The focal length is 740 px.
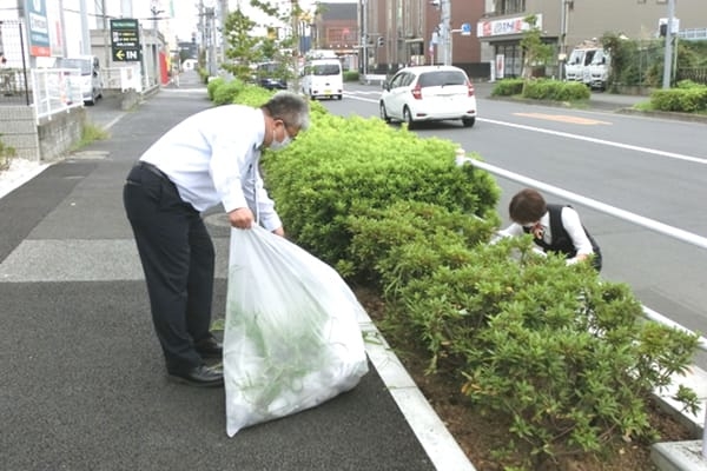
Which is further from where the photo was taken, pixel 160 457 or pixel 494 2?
pixel 494 2

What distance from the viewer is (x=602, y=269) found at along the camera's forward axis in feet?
20.3

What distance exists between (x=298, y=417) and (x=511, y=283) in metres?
1.16

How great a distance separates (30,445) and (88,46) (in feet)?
127

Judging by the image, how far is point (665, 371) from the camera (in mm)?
2961

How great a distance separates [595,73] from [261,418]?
3765 centimetres

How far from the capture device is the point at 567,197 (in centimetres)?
403

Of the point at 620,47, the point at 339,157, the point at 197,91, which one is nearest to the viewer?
the point at 339,157

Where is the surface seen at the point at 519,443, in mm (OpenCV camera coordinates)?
(655, 823, 2930)

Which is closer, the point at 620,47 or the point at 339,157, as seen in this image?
the point at 339,157

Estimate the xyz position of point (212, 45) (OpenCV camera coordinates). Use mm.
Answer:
(-9193, -12424, 48344)

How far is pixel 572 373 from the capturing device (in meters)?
2.81

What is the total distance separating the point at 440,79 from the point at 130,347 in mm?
16619

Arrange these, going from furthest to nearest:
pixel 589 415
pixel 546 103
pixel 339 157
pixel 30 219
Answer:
pixel 546 103, pixel 30 219, pixel 339 157, pixel 589 415

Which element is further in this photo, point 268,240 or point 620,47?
point 620,47

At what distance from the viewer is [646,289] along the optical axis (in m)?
5.71

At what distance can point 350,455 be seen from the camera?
120 inches

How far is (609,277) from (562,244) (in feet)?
5.19

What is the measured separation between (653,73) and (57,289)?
108ft

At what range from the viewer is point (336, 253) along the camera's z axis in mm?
5387

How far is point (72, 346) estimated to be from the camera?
423 centimetres

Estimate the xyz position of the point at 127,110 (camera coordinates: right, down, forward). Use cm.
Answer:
(-840, -467, 2756)

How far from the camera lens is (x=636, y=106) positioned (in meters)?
25.0
